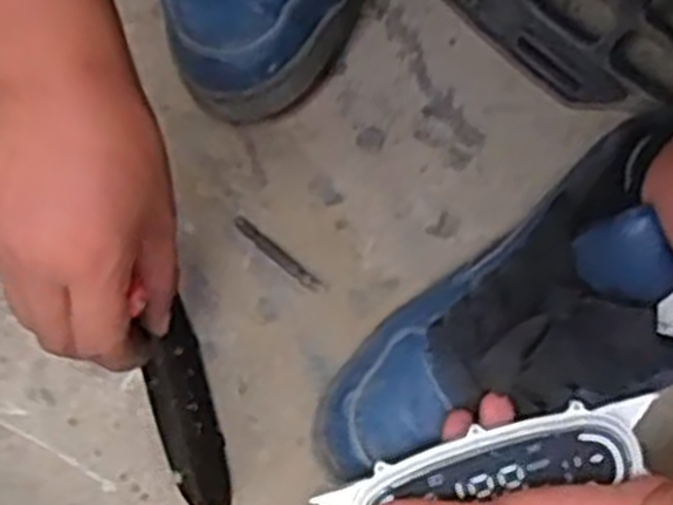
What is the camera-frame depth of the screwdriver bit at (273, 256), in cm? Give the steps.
Edge pixels: (234, 218), (320, 289)
Actual span parallel to the image plane: about 6.0 cm
Span in pixels = sqrt((320 - 234)^2 + (289 - 218)^2) = 112 px
Focal length: about 1030 px
Distance = focal length * actual span / span in pixels = 1030 * 6.0 / 112 = 55.2 cm
